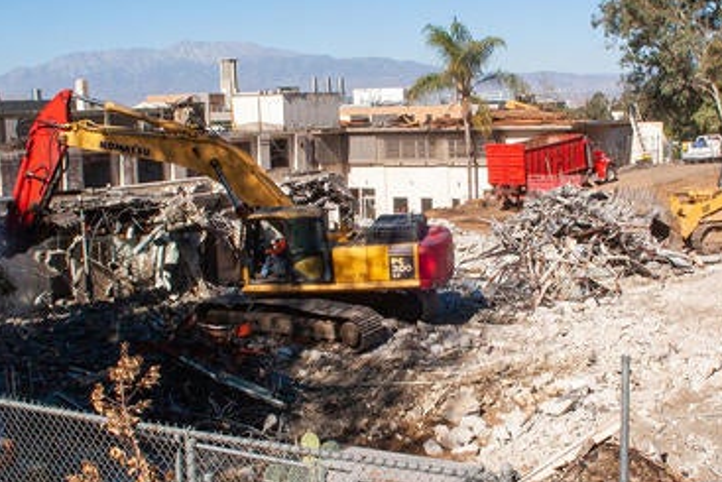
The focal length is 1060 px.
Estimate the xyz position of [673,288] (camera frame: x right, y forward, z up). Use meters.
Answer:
(6.13, 20.49, -0.92)

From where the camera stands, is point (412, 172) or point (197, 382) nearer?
point (197, 382)

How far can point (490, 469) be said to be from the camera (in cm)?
1152

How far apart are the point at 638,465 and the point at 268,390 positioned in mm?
5578

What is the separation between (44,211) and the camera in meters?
14.7

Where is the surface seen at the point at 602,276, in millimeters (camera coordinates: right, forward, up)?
(4704, 20391, -687)

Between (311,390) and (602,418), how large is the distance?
4307mm

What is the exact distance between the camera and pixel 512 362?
49.9ft

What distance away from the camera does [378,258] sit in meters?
17.1

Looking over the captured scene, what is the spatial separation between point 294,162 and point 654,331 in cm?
2825

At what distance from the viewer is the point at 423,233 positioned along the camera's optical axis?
58.2 feet

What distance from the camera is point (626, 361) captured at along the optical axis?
8.25 m

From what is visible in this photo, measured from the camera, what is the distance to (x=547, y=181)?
32.3 m

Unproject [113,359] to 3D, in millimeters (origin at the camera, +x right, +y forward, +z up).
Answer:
(-3682, 16017, -1761)

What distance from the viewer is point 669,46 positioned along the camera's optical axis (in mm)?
53004

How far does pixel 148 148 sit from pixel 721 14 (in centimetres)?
4409

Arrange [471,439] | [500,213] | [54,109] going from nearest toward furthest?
1. [471,439]
2. [54,109]
3. [500,213]

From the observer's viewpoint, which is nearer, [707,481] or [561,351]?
[707,481]

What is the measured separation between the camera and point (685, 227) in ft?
79.8

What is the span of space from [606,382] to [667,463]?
286 cm

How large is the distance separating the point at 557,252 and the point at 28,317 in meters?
10.0

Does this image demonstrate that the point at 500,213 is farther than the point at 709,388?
Yes

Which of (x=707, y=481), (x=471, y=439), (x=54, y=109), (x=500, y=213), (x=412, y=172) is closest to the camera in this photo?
(x=707, y=481)
